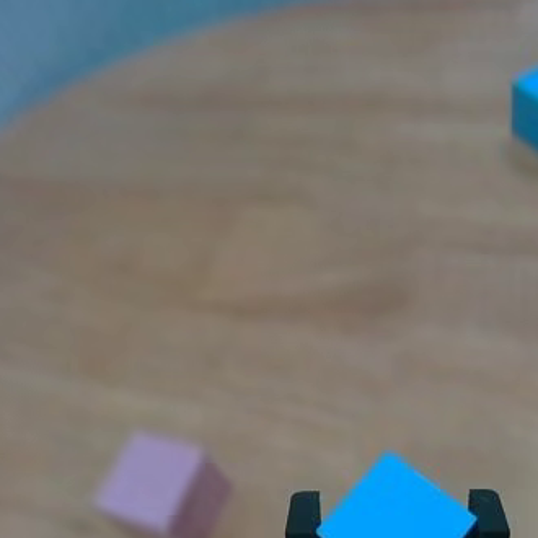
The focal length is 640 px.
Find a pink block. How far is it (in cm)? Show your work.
Position in the image: (163, 488)
Endpoints: (116, 462), (217, 512)
Size in pixels = √((217 − 116)² + (512 − 462)²) = 113 px
Physical size ≈ 4.0 cm
Depth = focal length × physical size ÷ size in pixels = 640 × 4.0 ÷ 113 = 22.7 cm
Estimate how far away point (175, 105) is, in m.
0.419
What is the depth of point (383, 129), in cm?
36.2
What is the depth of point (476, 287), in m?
0.281
